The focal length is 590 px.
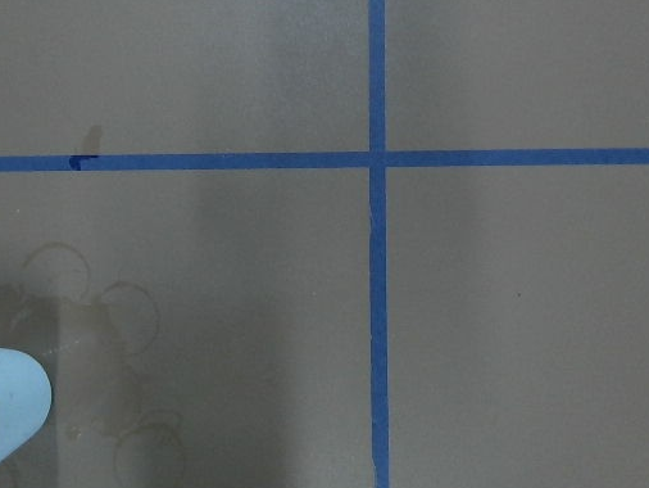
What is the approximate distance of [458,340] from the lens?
1.168 ft

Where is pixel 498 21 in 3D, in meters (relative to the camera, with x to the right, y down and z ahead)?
(0.108, -0.138, 0.371)

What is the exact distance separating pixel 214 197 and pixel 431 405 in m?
0.18

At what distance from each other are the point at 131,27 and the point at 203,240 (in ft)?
0.48

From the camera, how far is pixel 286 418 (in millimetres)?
352

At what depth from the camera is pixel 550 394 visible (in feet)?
1.16

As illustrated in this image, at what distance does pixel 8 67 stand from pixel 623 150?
0.39 meters

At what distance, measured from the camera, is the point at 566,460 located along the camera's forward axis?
351mm

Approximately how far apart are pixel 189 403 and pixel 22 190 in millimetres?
170

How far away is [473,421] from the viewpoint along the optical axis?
0.35 meters

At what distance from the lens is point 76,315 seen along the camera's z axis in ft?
1.18

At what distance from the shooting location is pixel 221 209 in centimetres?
36.2

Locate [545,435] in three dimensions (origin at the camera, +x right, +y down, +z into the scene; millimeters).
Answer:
(129, 112, 352)

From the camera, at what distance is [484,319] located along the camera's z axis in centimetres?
35.7

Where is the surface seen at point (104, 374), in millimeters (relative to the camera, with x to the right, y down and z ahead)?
(-134, 79, 355)

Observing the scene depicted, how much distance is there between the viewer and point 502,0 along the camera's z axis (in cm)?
37.2

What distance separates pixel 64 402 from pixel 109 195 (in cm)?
12.9

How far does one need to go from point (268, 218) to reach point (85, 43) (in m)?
0.16
